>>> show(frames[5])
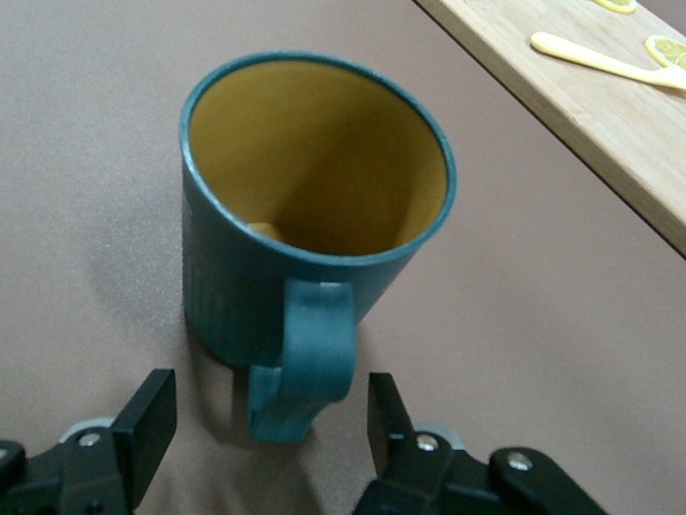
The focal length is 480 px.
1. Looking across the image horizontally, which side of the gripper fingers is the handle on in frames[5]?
Right
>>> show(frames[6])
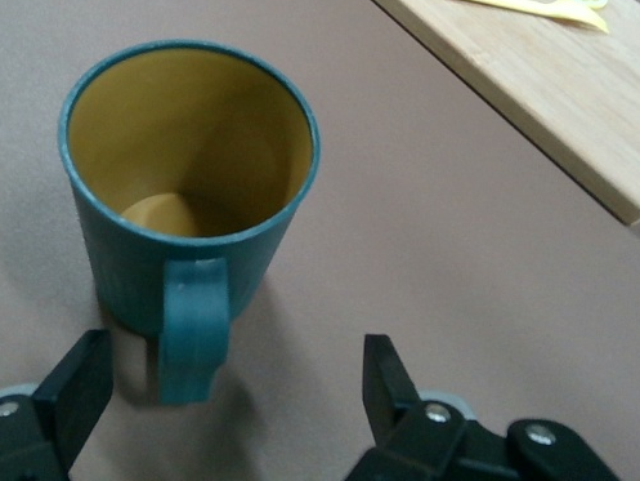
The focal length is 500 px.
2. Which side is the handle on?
Left
